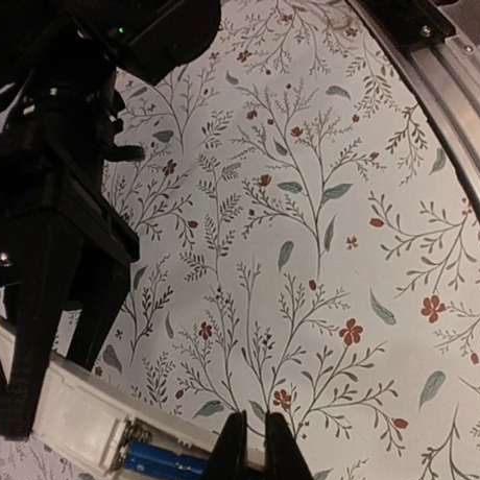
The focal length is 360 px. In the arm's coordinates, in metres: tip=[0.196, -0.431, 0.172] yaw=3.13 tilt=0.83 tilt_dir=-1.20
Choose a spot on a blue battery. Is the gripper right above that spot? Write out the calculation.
Blue battery: pixel (152, 461)
Going straight down, the gripper lands at: (345, 385)
Error right in the picture ≈ -0.028 m
Error up in the picture ≈ -0.012 m
Picture right, in the arm's axes = (cos(yaw), sin(yaw)) = (cos(3.13), sin(3.13)) = (-1.000, 0.012)
Picture up, in the arm's axes = (-sin(yaw), cos(yaw)) = (-0.012, -1.000)
Move = error right * picture right + error up * picture up = -0.028 * (-1.000, 0.012) + (-0.012) * (-0.012, -1.000) = (0.028, 0.012) m
Target = tip + move = (0.196, -0.431) + (0.028, 0.012) = (0.224, -0.419) m
Distance to move = sqrt(0.028^2 + 0.012^2) = 0.030 m
Lined up (within 0.02 m)? 0.030 >= 0.02, so no
